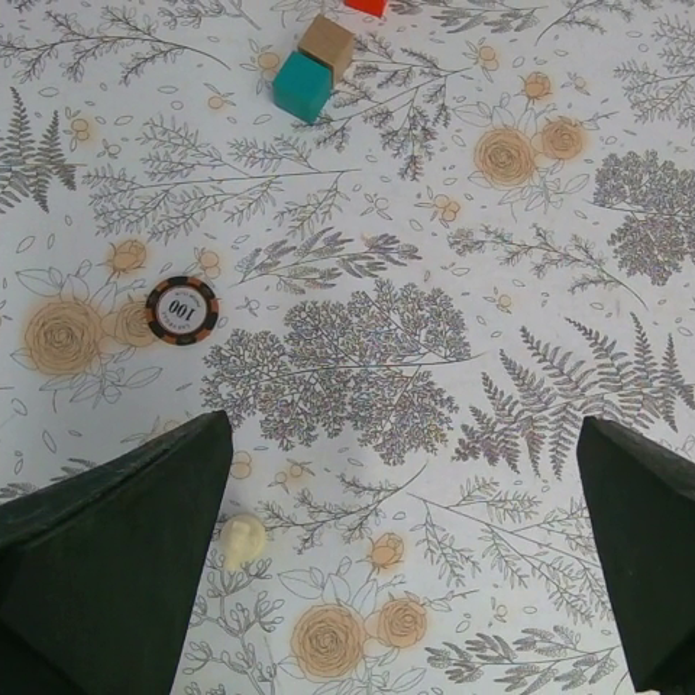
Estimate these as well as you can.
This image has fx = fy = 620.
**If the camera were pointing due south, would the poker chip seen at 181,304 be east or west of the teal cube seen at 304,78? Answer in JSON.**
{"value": "east"}

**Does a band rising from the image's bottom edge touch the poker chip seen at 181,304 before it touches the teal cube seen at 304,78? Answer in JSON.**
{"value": "yes"}

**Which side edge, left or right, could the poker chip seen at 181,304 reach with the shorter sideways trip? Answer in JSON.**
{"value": "left"}

